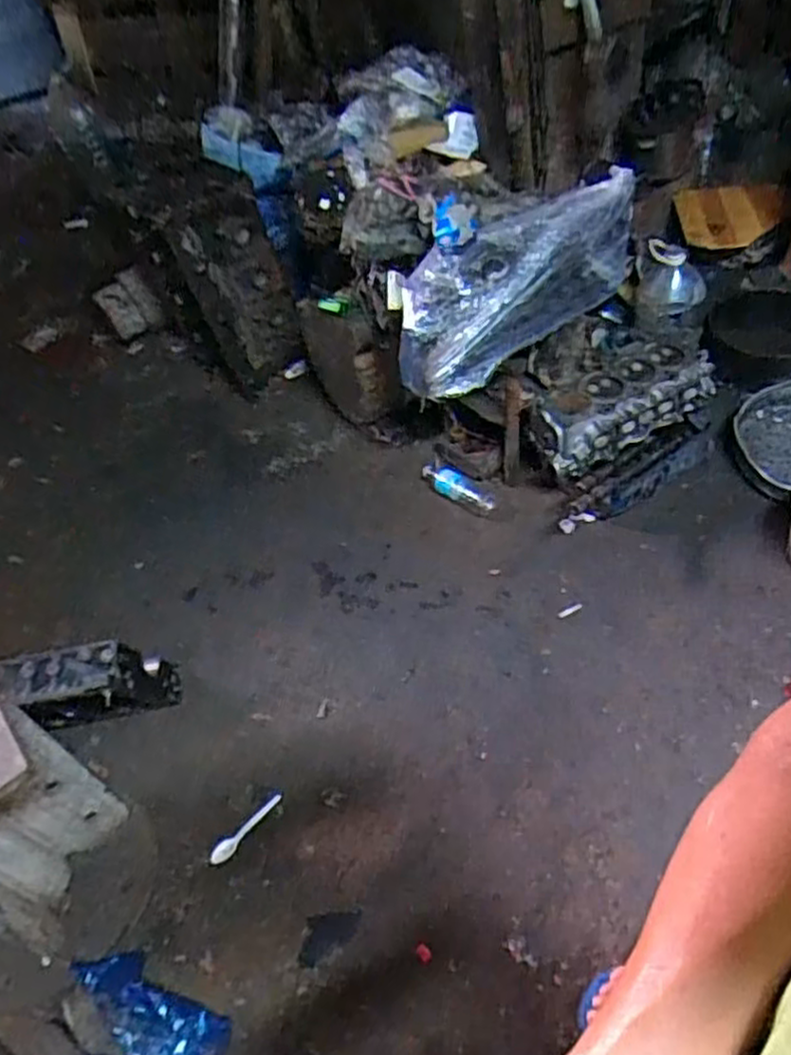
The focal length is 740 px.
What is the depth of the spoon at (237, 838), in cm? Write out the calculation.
Opposite edges: (210, 864), (281, 793)
True size across the line of sight ≈ 18.0 cm
Size in pixels = √((281 − 210)² + (864 − 793)²) = 100 px
Depth = focal length × true size ÷ size in pixels = 740 × 18.0 ÷ 100 = 133.2 cm
